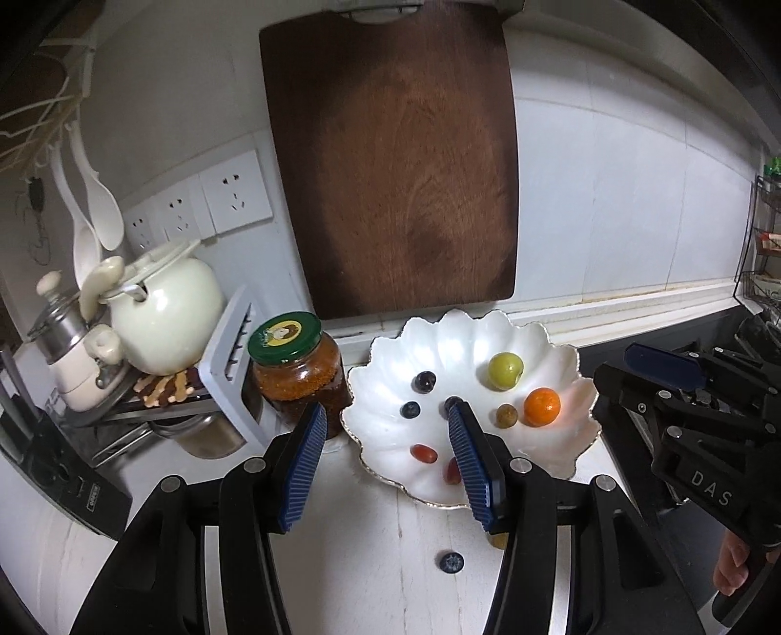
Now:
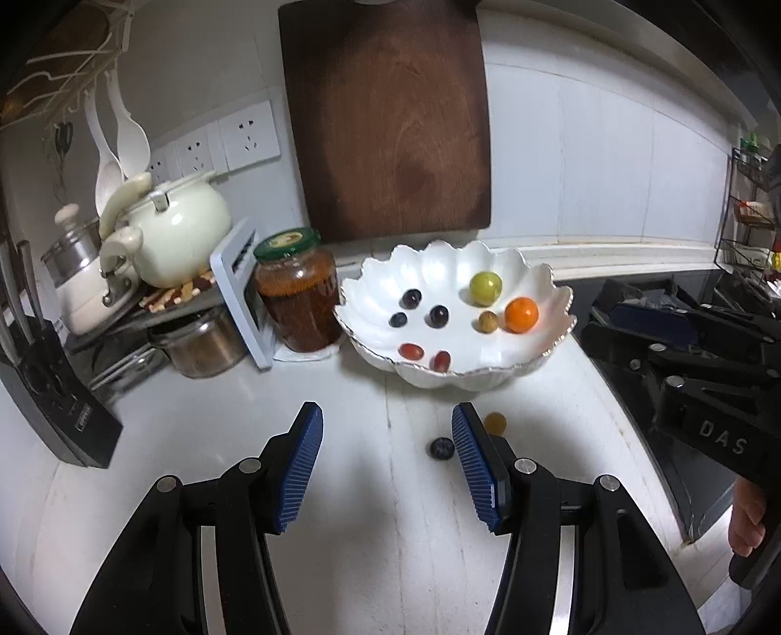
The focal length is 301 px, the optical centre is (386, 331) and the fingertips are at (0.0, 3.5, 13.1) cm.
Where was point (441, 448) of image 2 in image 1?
[450, 565]
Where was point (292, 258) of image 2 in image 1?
[291, 362]
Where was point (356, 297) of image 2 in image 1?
[364, 389]
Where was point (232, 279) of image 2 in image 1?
[226, 388]
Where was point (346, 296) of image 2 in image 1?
[354, 392]
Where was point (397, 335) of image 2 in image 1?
[409, 430]
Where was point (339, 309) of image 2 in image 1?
[346, 412]
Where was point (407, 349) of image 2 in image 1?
[420, 451]
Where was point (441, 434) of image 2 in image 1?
[451, 548]
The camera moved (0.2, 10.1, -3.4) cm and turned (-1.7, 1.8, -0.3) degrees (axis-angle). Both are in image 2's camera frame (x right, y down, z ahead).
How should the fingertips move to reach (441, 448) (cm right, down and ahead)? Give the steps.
In image 1: (450, 565)
Lens distortion: too large to triangulate
Depth ≈ 24.6 cm
Right of the camera ≈ 4.8 cm
Down from the camera ≈ 10.2 cm
From the fingertips = (right, down, depth) − fingertips = (4.8, 10.2, 24.6) − (0.0, 3.5, 13.1) = (4.8, 6.7, 11.5) cm
If I closed now, would that point be between the fingertips? no
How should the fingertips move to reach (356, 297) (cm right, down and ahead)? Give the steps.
In image 1: (364, 389)
Lens distortion: small
With the camera's turn undone = (364, 389) rotated by (1.7, -1.8, 0.3) degrees = (354, 380)
Parallax in y = 380 − 297 = 83 px
Pixels from centre = 380 − 331 = 49 px
Depth = (focal length × move down − pixels from centre × move ahead) ÷ parallax = (301 × 10.1 − 49 × (-3.4)) ÷ 83 = (3040.1 − (-166.6)) ÷ 83 = 3206.7 ÷ 83 = 38.6 cm
Right of the camera ≈ -4.0 cm
Down from the camera ≈ -4.5 cm
From the fingertips = (right, down, depth) − fingertips = (-4.0, -4.5, 38.6) − (0.0, 3.5, 13.1) = (-4.0, -8.0, 25.5) cm
If I closed now, would that point be between the fingertips? no
